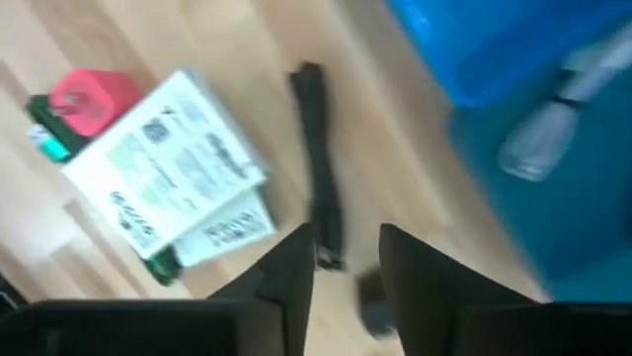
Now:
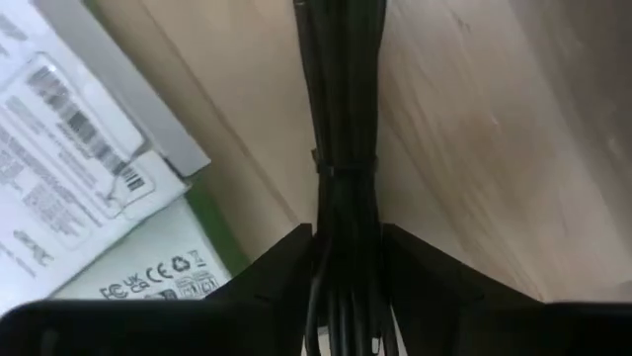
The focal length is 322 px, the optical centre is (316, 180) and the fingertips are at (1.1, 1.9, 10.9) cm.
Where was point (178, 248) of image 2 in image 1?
[247, 209]
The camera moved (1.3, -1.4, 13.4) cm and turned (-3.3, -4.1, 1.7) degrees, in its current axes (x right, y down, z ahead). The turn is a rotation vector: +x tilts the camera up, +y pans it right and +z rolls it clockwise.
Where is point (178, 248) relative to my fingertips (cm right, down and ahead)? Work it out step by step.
In image 1: (247, 209)
Lens distortion: small
Without the rotation = (247, 209) rotated by (3.3, 4.1, -1.7) degrees = (272, 192)
Shift in x = 272 - 178 = 94 px
Pixels from centre = 272 - 316 = -44 px
Depth = (focal length · move right - pixels from centre · move ahead) / shift = (322 · 1.3 - (-44) · 13.4) / 94 = (418.6 - (-589.6)) / 94 = 1008.2 / 94 = 10.7 cm
Right of the camera = (x - centre x) · depth / focal length = (178 - 316) · 10.7 / 322 = -4.6 cm
Down from the camera = (y - centre y) · depth / focal length = (248 - 180) · 10.7 / 322 = 2.3 cm
From the fingertips = (right, down, depth) - fingertips = (-4.6, 2.3, 10.7) - (1.1, 1.9, 10.9) = (-5.7, 0.4, -0.2) cm
Would closing now pinch that exact spot? no
